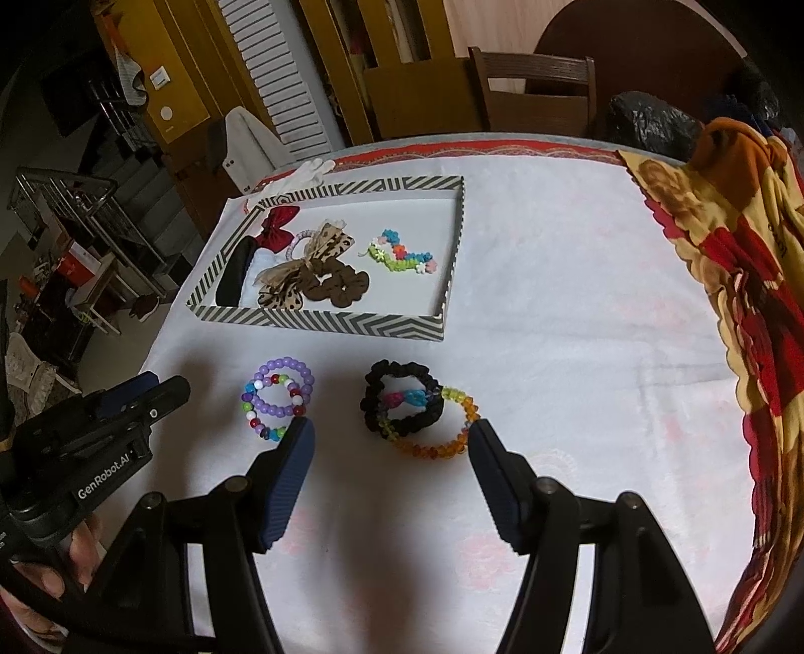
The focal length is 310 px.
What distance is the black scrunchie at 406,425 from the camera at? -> 22.5 centimetres.
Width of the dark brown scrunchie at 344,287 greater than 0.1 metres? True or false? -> False.
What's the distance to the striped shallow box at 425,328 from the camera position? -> 24.9 centimetres.
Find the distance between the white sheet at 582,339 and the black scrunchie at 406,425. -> 17.0 centimetres.
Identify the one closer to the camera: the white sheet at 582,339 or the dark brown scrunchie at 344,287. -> The white sheet.
